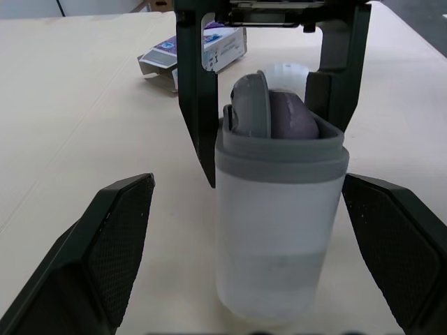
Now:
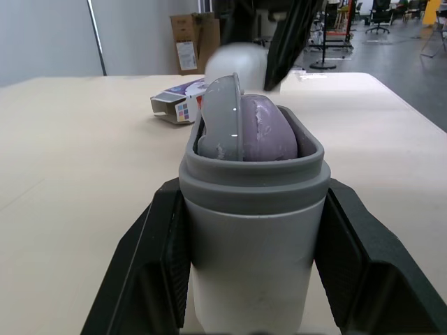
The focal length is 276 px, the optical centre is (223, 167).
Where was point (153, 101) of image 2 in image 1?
[142, 63]
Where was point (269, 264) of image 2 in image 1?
moved
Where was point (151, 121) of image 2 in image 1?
[143, 88]
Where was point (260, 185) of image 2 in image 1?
moved
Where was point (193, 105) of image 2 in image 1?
hidden
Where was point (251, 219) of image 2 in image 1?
moved
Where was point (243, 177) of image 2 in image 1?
moved
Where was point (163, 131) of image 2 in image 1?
[159, 101]
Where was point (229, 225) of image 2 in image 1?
moved
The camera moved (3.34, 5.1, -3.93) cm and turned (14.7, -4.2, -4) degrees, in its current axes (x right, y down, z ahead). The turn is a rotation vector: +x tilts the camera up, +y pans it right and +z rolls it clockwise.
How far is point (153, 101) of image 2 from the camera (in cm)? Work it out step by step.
In image 1: (142, 63)
Lens distortion: small
With the camera's turn undone = (142, 63) rotated by (-14.7, 4.2, 4) degrees = (172, 135)
Parallax in y = 135 - 101 = 34 px
Pixels from centre = 135 - 167 = -32 px
Depth = (focal length * move down - pixels from centre * move ahead) / parallax = (276 * 5.1 - (-32) * (-3.93)) / 34 = (1407.6 - 125.76) / 34 = 1281.84 / 34 = 37.7 cm
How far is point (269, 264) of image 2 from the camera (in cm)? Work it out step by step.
In image 1: it moved, so can't triangulate
Depth ~ 7.2 cm
